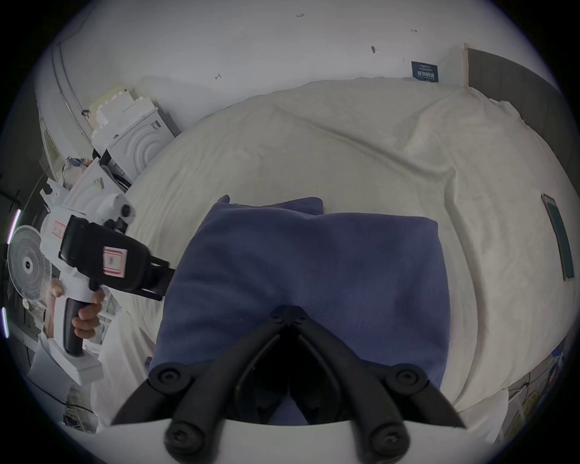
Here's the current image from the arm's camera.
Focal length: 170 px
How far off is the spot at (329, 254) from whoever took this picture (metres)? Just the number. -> 0.114
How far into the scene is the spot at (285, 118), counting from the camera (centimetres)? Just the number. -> 35.8
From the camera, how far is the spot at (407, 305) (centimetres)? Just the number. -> 9.1
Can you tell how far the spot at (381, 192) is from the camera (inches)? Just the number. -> 6.5
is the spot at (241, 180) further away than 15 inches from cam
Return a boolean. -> False
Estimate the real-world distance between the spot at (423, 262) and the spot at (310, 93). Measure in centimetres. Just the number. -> 67.1
